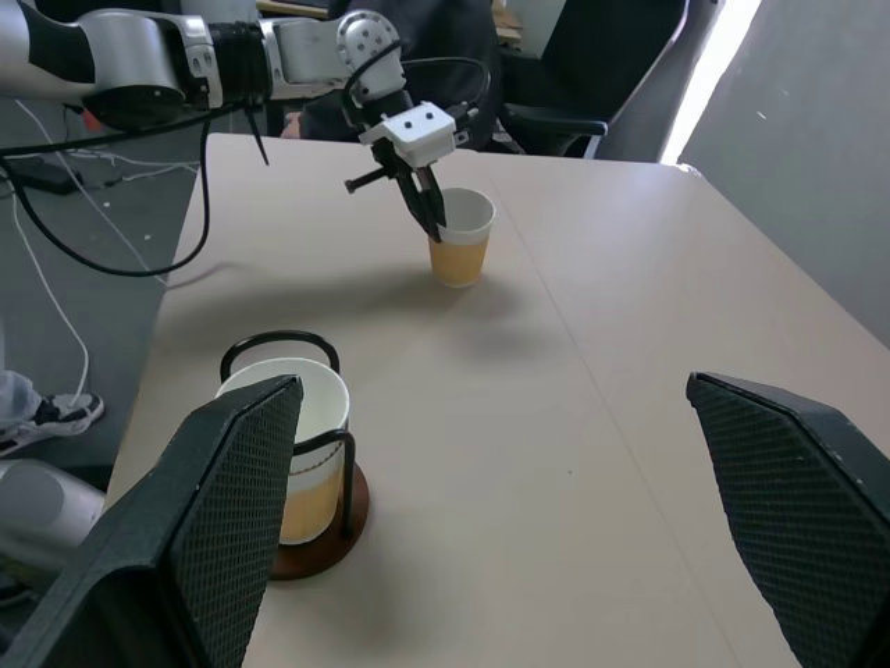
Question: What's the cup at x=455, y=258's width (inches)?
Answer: Maybe 2.0 inches.

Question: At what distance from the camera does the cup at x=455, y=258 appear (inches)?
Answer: About 22.1 inches from the camera.

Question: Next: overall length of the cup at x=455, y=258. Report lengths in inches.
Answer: About 4.2 inches.

